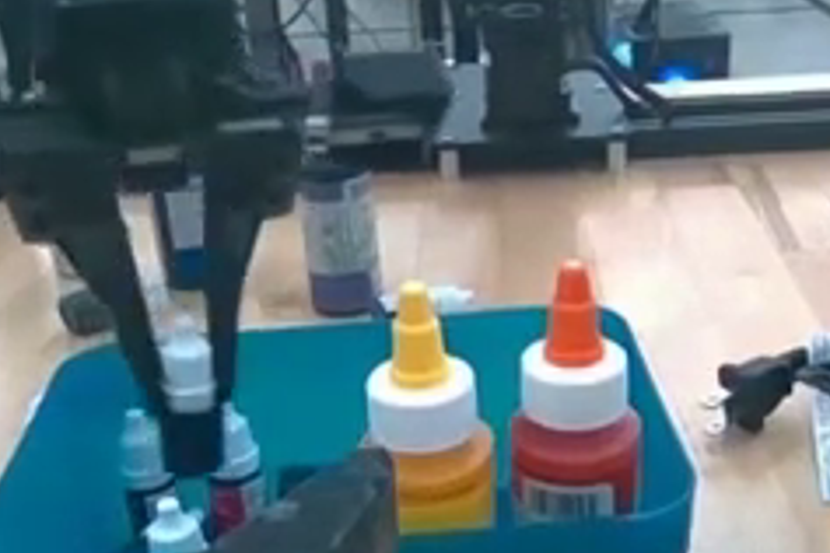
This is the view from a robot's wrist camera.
Pushing the cap at (422, 393) over toward the red-capped bottle at (576, 428): left or right, camera view?
right
Does moving the cap at (422, 393) a short way to the left in the image take it farther from the red-capped bottle at (576, 428)?
yes
